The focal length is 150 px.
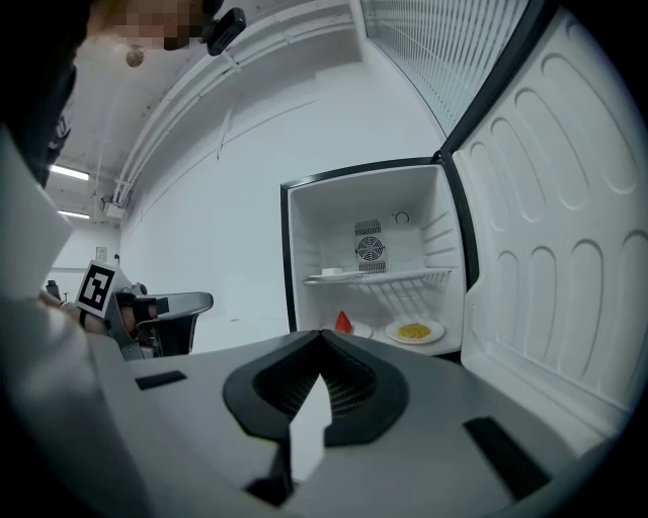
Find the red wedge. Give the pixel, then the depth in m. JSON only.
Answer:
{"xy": [343, 323], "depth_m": 0.383}

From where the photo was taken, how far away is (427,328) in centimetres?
33.7

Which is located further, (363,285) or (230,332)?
(230,332)

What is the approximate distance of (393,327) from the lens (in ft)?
1.289

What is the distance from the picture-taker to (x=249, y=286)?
0.818 meters

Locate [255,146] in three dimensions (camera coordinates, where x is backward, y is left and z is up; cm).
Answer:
(-88.2, 48.4, 79.3)

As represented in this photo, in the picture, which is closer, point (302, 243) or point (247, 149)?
point (302, 243)

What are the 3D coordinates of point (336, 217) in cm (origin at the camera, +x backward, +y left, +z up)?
(-51.8, -4.3, 14.3)

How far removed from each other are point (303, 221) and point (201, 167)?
150.7 cm

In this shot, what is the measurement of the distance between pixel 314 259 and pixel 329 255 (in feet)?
0.272

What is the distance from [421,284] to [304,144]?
922 millimetres

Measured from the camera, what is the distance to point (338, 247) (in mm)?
534

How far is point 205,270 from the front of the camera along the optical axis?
0.957 meters

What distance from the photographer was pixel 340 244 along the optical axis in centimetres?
53.3

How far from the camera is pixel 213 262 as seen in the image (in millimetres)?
929

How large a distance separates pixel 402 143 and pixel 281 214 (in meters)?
0.684

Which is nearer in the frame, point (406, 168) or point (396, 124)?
point (406, 168)

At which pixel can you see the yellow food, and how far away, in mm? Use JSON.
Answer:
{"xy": [411, 331], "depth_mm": 340}

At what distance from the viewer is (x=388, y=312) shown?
0.477 meters
